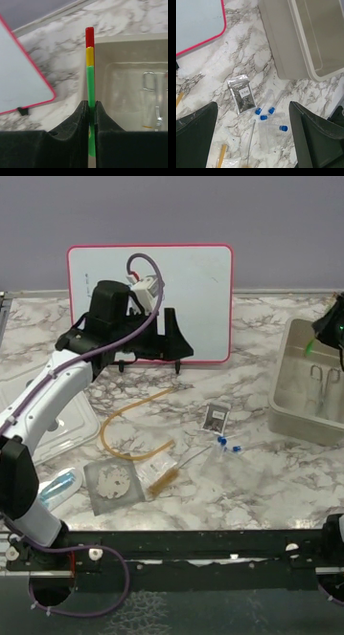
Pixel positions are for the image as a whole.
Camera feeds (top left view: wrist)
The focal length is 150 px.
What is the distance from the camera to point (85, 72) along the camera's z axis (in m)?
0.277

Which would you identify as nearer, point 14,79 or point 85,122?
point 85,122

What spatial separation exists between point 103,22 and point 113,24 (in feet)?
0.101

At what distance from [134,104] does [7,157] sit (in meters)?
0.362

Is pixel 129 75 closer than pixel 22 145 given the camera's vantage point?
No

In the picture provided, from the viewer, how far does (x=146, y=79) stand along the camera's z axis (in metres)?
0.361

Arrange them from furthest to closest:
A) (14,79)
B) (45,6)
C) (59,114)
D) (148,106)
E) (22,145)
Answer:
1. (45,6)
2. (59,114)
3. (14,79)
4. (148,106)
5. (22,145)

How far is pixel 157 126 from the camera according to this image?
331mm

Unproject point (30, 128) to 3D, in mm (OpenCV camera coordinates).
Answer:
(-165, 140, 487)

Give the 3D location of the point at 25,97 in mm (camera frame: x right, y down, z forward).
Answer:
(-162, 38, 441)

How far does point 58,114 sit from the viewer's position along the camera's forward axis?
17.83 inches

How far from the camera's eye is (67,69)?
1.521 ft

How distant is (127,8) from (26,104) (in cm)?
39.7

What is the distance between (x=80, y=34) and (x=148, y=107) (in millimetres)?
288

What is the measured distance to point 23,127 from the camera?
49.8cm

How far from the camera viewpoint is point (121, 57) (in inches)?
12.87

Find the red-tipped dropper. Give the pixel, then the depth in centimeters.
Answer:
(89, 63), 10.8 centimeters

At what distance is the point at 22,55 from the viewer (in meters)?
0.356
